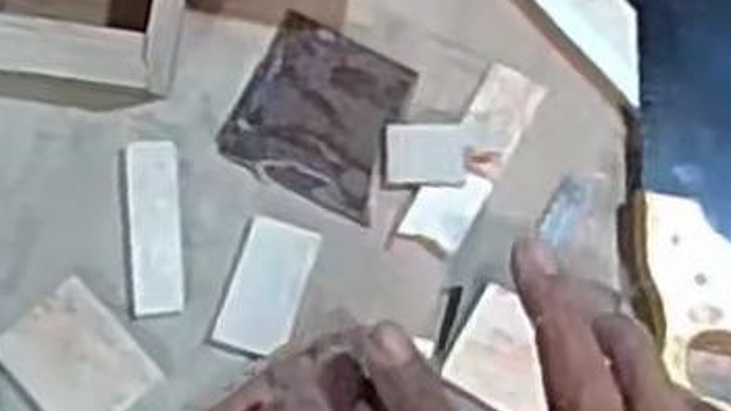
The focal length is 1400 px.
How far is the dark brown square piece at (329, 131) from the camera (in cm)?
74.8
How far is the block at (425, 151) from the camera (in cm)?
73.4
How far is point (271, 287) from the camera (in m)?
0.714
